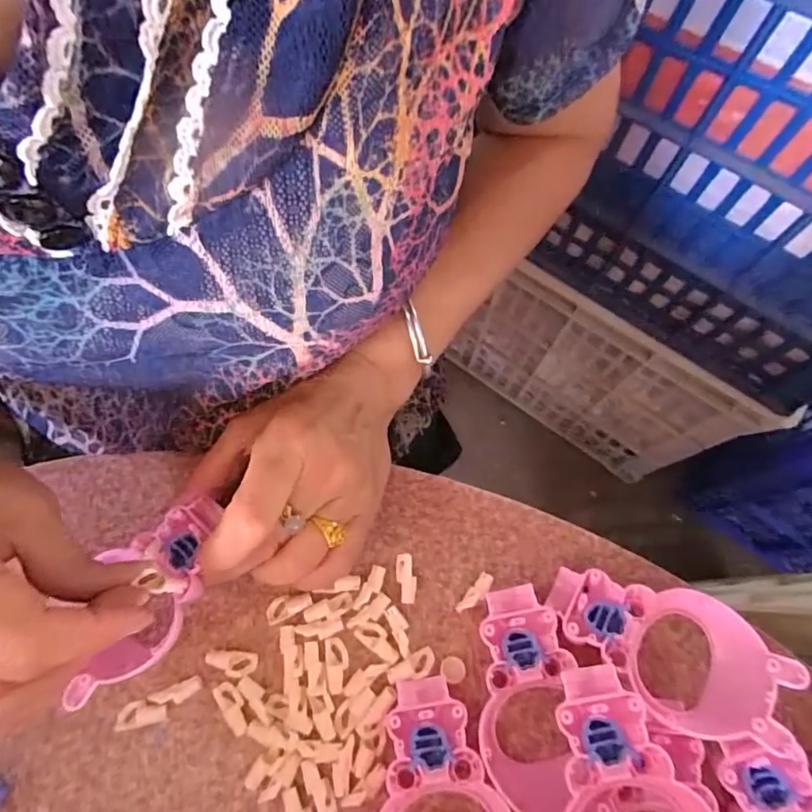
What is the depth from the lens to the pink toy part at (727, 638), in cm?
24.5
